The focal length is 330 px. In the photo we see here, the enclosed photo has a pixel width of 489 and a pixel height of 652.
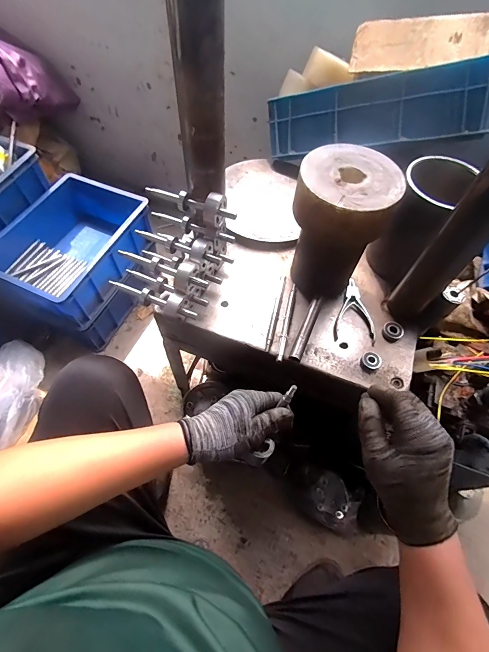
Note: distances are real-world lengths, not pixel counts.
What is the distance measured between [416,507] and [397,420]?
8.7 cm

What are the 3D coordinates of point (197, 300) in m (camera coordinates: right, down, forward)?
(-0.081, -0.044, 0.576)

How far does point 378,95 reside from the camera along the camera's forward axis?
2.069 feet

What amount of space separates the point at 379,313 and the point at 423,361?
14.2 centimetres

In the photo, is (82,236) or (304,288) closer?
(304,288)

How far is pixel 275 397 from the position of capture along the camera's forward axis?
17.37 inches

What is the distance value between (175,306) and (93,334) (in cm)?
54.6

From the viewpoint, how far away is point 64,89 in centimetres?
104.5

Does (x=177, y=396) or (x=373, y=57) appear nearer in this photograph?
(x=373, y=57)

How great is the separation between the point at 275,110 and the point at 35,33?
3.104ft

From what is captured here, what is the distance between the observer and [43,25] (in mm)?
1011

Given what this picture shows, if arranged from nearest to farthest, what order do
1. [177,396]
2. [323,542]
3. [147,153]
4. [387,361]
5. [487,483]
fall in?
[387,361], [487,483], [323,542], [177,396], [147,153]

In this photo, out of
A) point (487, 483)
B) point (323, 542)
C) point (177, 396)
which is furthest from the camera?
point (177, 396)

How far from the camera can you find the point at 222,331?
1.914 feet

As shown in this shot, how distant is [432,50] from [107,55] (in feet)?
3.022

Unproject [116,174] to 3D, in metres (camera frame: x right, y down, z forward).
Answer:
(-0.528, -0.623, 1.367)

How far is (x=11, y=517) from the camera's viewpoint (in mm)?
326

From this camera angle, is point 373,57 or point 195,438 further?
point 373,57

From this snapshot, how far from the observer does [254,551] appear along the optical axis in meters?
0.790

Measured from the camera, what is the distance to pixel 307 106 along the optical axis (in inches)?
27.21

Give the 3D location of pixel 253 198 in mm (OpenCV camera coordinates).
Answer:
(19, -278, 725)

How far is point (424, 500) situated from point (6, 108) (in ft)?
4.223

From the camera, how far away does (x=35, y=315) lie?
946 mm
